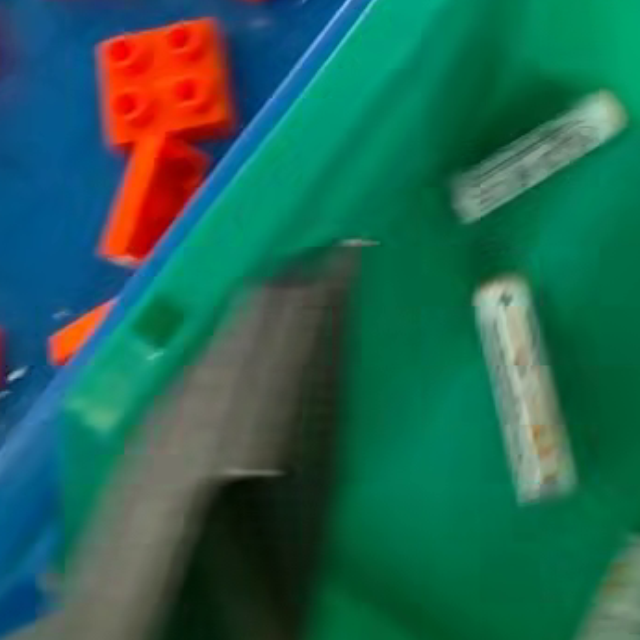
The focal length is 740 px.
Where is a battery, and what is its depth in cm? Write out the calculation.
Position in the image: (542, 472)
Edge pixels: (498, 279), (549, 496)
Size in pixels = sqrt((549 - 498)^2 + (496 - 279)^2) = 223 px
Physical size: about 5.4 cm
Distance = focal length * physical size / size in pixels = 740 * 5.4 / 223 = 17.9 cm
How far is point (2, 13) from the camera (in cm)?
21.6
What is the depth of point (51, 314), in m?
0.190
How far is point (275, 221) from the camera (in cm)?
11.3
